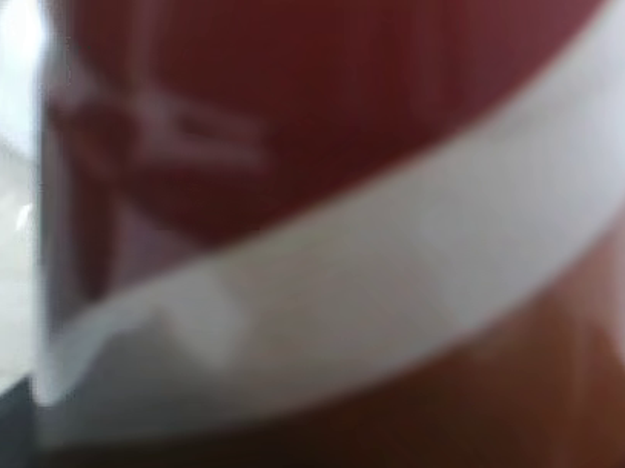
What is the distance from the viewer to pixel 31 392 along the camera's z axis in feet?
0.294

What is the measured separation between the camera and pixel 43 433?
8.1 cm

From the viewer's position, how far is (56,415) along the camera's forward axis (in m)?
0.084

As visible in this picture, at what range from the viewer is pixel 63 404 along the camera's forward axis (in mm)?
87
